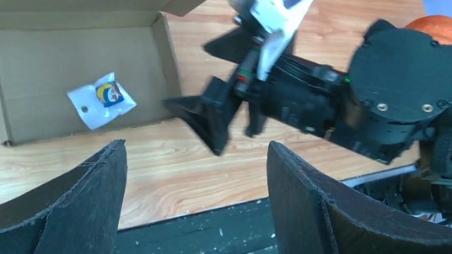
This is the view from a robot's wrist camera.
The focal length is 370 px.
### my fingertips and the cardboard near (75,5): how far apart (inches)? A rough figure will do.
12 in

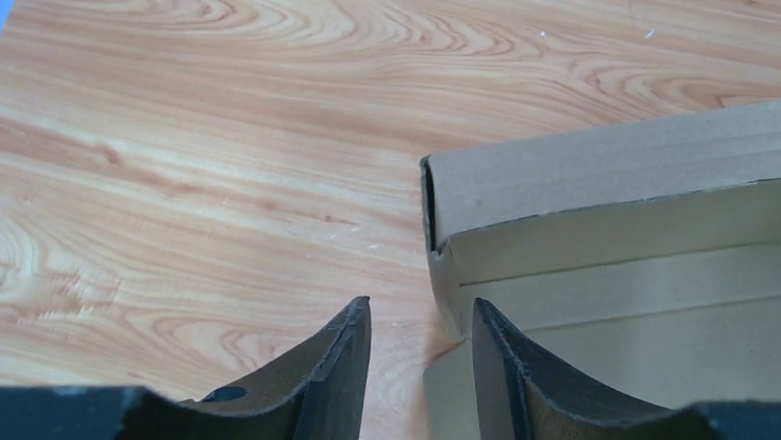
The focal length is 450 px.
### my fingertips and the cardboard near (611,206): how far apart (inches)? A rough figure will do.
3 in

